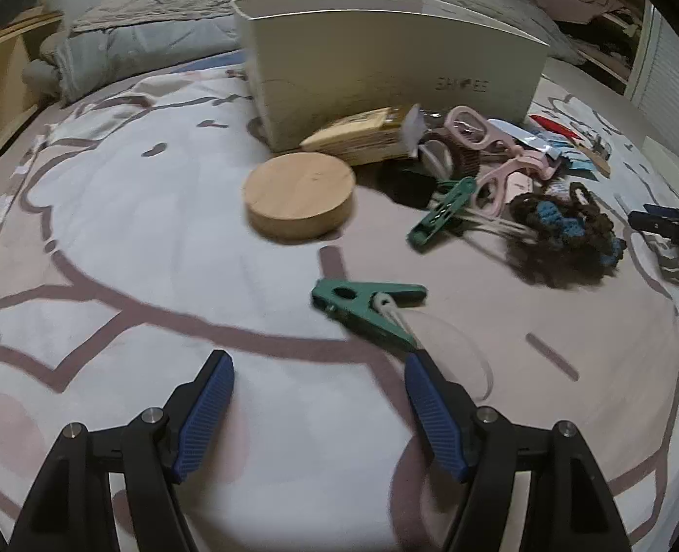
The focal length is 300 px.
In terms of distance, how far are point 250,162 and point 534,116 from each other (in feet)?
1.19

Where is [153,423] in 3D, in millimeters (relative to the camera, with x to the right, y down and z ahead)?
(-51, 42, 65)

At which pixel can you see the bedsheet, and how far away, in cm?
(134, 246), 15.4 cm

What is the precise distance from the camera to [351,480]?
91 mm

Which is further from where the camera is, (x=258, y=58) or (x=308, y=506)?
(x=258, y=58)

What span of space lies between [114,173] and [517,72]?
40.2cm

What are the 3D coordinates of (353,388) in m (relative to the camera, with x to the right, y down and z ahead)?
(0.006, 0.045, 0.114)

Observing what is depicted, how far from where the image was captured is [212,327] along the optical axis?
12.8 centimetres

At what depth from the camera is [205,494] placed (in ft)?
0.27

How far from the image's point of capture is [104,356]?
110 mm

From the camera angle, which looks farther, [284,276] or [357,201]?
[357,201]

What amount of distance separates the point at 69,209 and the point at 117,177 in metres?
0.05

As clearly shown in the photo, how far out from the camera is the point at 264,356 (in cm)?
12.1

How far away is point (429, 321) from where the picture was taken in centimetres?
13.3

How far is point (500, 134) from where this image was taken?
172 millimetres

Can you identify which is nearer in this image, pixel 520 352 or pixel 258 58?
pixel 520 352

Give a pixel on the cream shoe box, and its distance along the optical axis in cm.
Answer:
[388,70], 19.0 cm

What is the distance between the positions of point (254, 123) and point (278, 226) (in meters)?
0.16

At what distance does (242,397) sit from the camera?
110 mm
